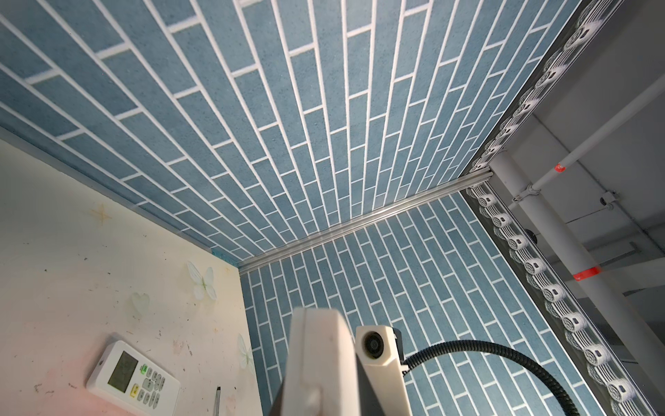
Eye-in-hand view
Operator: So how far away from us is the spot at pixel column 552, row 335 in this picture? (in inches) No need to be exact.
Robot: 26in
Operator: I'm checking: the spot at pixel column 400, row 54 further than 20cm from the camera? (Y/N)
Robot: Y
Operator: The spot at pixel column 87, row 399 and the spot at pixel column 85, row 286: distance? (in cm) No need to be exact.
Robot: 12cm
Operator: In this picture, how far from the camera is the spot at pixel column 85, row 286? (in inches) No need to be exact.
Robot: 12in
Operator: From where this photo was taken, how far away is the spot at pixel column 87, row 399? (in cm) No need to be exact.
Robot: 26cm
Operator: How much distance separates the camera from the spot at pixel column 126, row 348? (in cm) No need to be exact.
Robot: 30cm
